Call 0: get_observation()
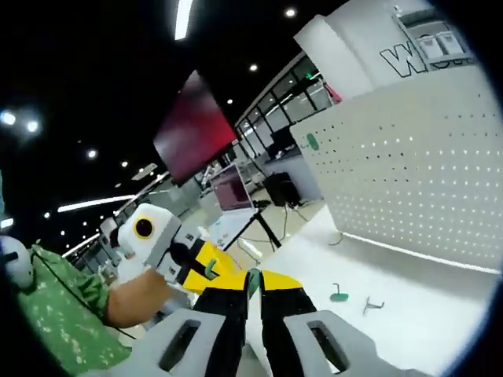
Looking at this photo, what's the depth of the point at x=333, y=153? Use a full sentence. From the lens, the point at x=333, y=153 is about 332 mm away.
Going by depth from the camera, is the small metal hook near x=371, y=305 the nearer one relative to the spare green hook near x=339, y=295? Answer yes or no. yes
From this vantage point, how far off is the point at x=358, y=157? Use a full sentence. From where the picture was taken, the point at x=358, y=157 is about 277 mm away.
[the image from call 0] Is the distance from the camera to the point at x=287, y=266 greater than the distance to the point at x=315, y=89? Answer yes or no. no
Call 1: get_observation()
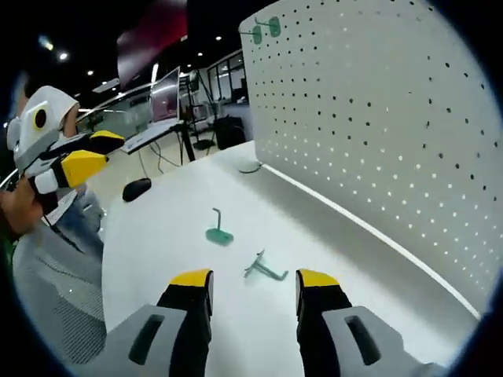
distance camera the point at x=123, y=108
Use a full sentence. The image puts the point at x=123, y=108 at a depth of 3765 mm.
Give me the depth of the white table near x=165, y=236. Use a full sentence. The distance between the lens and the white table near x=165, y=236 is 251 mm.
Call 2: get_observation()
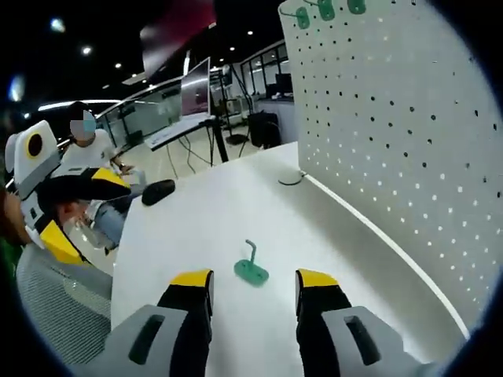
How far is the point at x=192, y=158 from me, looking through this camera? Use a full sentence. By my estimate, the point at x=192, y=158 is 2919 mm from the camera.
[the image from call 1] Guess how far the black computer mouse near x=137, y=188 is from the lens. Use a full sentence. By my estimate, the black computer mouse near x=137, y=188 is 363 mm from the camera.
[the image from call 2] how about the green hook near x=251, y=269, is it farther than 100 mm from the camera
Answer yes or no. yes
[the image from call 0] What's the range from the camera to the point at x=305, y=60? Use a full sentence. The image puts the point at x=305, y=60 at a depth of 2580 mm.
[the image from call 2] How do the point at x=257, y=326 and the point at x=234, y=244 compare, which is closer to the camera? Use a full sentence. When the point at x=257, y=326 and the point at x=234, y=244 are compared by distance to the camera, the closer is the point at x=257, y=326.
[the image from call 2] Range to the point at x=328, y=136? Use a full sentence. The point at x=328, y=136 is at a depth of 231 mm.
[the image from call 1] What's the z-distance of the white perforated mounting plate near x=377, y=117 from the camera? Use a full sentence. The white perforated mounting plate near x=377, y=117 appears at a camera distance of 139 mm.
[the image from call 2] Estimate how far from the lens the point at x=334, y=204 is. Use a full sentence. The distance from the camera to the point at x=334, y=204 comes out to 260 mm.
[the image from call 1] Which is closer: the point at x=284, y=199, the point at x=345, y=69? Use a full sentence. Looking at the point at x=284, y=199 and the point at x=345, y=69, what sits nearer the lens is the point at x=345, y=69.
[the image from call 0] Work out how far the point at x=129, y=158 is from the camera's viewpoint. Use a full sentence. The camera sees the point at x=129, y=158 at a depth of 3522 mm.
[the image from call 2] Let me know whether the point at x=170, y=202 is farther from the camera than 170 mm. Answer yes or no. yes
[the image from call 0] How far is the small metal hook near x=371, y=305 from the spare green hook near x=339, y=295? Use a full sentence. The straight-line distance between the small metal hook near x=371, y=305 and the spare green hook near x=339, y=295 is 87 mm.
